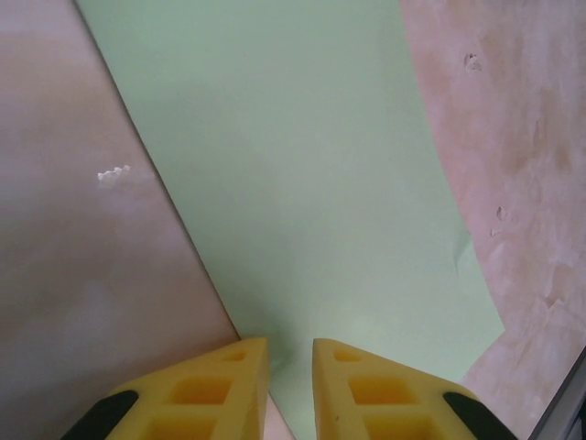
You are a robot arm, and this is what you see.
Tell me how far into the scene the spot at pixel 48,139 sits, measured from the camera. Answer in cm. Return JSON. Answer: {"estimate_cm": 6.5}
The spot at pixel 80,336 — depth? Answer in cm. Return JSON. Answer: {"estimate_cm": 7.0}
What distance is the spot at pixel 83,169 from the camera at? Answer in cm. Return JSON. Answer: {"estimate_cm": 6.8}
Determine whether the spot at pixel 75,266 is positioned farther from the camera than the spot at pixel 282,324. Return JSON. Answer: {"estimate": false}
